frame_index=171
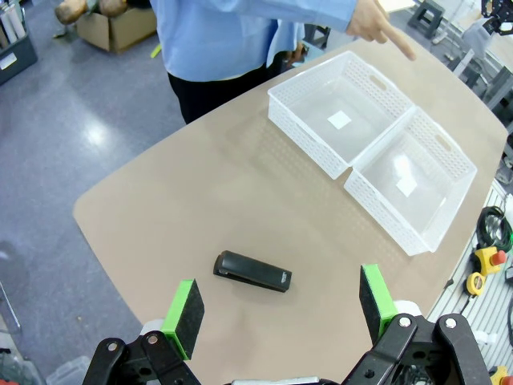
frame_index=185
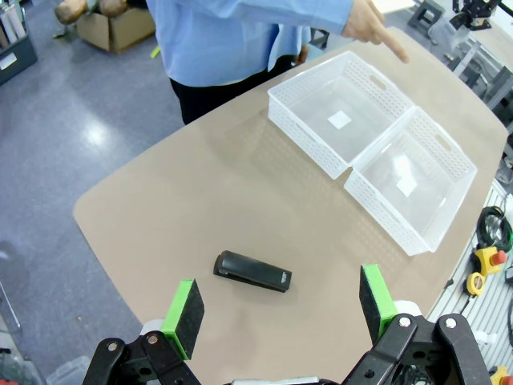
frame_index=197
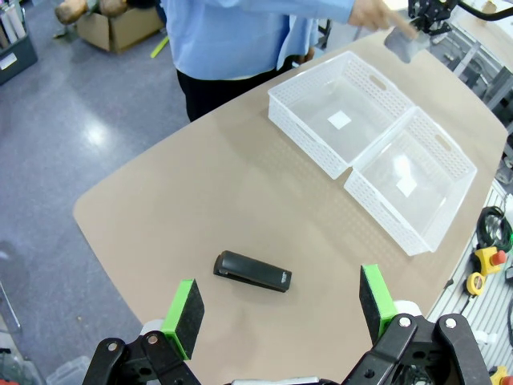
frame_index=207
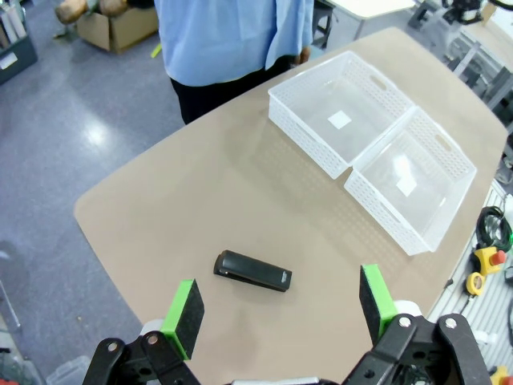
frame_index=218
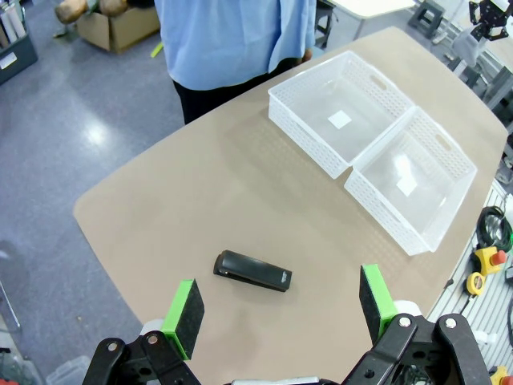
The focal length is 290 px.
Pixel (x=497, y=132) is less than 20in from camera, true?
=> No.
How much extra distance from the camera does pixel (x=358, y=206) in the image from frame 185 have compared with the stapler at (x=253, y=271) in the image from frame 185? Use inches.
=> 5.0in.
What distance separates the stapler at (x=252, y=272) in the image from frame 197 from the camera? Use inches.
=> 16.2in.
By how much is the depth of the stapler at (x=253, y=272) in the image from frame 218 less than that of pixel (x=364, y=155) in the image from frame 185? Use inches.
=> 4.0in.
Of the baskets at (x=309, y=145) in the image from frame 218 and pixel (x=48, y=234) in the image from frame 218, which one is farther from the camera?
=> Pixel (x=48, y=234) in the image from frame 218.
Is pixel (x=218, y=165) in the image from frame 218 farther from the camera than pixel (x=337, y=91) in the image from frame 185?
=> No.
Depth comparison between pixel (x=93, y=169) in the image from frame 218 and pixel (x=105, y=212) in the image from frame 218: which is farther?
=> Pixel (x=93, y=169) in the image from frame 218.
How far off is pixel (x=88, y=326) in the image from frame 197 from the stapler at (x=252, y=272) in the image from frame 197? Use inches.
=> 45.8in.
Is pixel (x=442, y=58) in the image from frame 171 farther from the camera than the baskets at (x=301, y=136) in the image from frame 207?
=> Yes.
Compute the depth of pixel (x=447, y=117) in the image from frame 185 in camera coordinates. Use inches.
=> 28.0in.
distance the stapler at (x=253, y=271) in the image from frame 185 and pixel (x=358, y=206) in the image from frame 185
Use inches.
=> 10.0in.
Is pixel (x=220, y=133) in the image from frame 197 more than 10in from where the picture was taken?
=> Yes.
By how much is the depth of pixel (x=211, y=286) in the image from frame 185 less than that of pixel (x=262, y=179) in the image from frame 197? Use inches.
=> 3.6in.
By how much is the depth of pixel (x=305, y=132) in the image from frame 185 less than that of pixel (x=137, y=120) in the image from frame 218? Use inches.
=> 44.1in.
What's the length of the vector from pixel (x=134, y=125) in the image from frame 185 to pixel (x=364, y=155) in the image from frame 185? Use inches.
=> 59.2in.
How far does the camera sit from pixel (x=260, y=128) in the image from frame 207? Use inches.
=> 23.1in.
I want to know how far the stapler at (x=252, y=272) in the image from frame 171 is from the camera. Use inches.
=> 16.2in.
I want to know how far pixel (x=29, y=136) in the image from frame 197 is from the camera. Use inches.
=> 59.0in.
